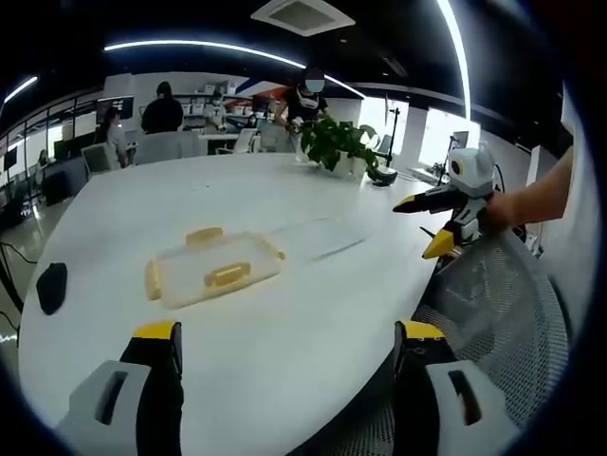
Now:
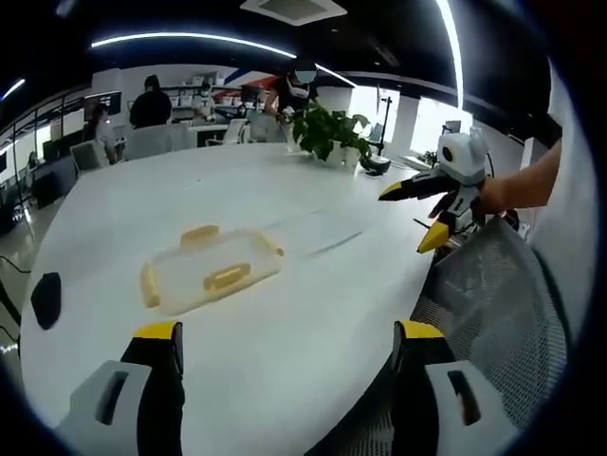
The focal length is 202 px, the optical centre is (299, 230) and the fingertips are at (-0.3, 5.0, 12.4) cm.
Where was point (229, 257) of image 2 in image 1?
[231, 257]
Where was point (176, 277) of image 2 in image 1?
[179, 274]
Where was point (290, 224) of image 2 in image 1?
[294, 230]
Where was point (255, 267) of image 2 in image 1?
[255, 267]
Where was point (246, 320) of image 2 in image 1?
[243, 317]
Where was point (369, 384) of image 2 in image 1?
[364, 383]
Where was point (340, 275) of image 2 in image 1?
[341, 279]
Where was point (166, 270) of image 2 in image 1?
[170, 266]
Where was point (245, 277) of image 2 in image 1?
[244, 277]
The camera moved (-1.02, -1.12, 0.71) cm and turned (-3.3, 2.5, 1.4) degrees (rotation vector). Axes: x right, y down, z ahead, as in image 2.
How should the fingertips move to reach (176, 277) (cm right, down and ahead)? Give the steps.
Same point in image 1: (179, 274)
Lens distortion: large, but it mostly cancels out here
Corrected for the turn = (179, 274) rotated by (3.3, -2.5, -1.4) degrees = (169, 266)
Disparity in y = 266 - 277 = -11 px
Pixels from centre = 266 - 230 = 36 px
Depth = (focal length × move down - pixels from centre × move ahead) / disparity = (202 × (-1.12) - 36 × 0.71) / (-11) = (-226.24 - 25.56) / (-11) = -251.8 / (-11) = 22.9 cm
Right of the camera ≈ -16.5 cm
Down from the camera ≈ 6.4 cm
From the fingertips = (right, down, depth) - fingertips = (-16.5, 6.4, 22.9) - (-0.3, 5.0, 12.4) = (-16.2, 1.4, 10.5) cm
Would the fingertips close on that exact spot? no
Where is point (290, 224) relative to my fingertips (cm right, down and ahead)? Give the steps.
Same point in image 1: (294, 230)
Lens distortion: small
Corrected for the turn = (294, 230) rotated by (3.3, -2.5, -1.4) degrees = (285, 219)
Disparity in x = 285 - 290 = -5 px, too small to triangulate
Depth ≈ 37.8 cm
Right of the camera = (x - centre x) × depth / focal length = (290 - 299) × 37.8 / 202 = -1.7 cm
Down from the camera = (y - centre y) × depth / focal length = (224 - 230) × 37.8 / 202 = -1.1 cm
From the fingertips = (right, down, depth) - fingertips = (-1.7, -1.1, 37.8) - (-0.3, 5.0, 12.4) = (-1.4, -6.1, 25.4) cm
Would the fingertips close on that exact spot? no
